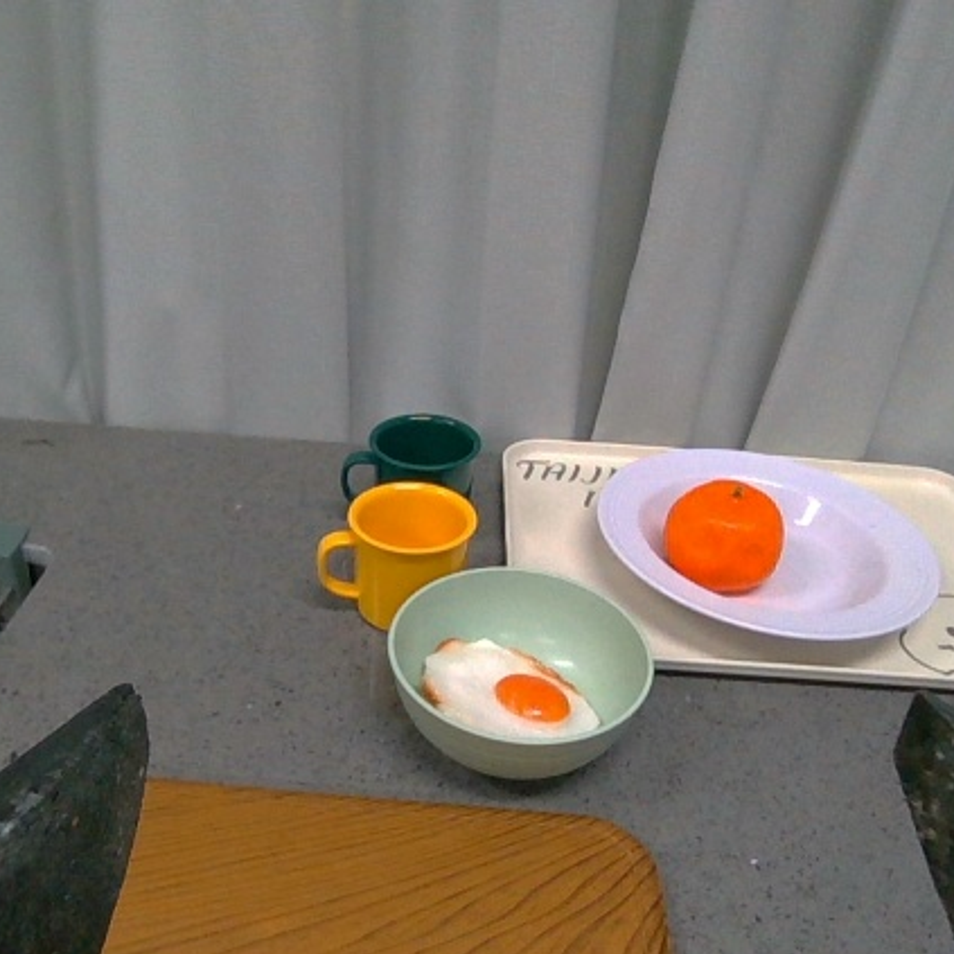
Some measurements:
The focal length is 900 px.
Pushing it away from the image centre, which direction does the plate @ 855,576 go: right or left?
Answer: Right
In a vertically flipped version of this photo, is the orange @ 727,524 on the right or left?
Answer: Right
